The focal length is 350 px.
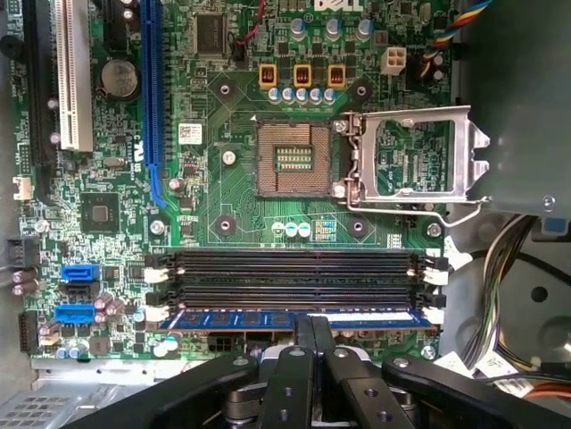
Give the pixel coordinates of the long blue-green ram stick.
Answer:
(294, 318)

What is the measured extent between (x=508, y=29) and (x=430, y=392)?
0.158 metres

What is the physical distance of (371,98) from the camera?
0.194 meters

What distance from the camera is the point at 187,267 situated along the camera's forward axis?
0.649ft

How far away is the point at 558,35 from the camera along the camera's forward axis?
128 mm

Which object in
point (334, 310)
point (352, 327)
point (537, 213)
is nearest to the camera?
point (537, 213)

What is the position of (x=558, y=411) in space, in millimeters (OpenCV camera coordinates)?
(137, 97, 176)

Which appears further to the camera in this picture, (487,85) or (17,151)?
(17,151)

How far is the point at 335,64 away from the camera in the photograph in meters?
0.192

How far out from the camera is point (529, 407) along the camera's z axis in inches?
3.24

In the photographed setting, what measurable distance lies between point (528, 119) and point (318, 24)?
0.115 meters

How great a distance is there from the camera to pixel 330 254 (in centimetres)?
19.7

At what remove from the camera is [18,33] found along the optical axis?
7.50 inches

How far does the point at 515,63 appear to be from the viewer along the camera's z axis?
0.152 meters

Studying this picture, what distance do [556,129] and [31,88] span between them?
0.245 m

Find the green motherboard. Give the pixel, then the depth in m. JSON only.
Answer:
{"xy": [233, 191], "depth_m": 0.199}

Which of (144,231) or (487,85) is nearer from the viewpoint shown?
(487,85)

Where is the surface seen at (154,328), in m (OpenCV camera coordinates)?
(-0.076, 0.064, 0.204)

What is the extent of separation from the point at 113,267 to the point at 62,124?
3.23 inches
